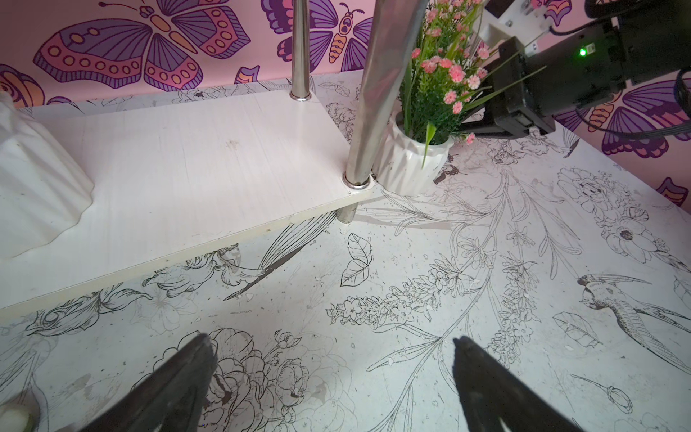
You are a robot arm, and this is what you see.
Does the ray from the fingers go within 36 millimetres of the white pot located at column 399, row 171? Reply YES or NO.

NO

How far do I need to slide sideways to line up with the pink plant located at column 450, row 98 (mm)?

right 105 millimetres

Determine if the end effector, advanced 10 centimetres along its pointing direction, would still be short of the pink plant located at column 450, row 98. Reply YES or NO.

YES

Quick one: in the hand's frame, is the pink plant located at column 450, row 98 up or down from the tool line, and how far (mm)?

up 75 millimetres

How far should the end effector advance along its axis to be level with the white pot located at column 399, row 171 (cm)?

~23.8 centimetres

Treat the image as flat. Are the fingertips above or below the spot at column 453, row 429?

above

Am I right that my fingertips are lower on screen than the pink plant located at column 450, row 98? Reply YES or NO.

YES

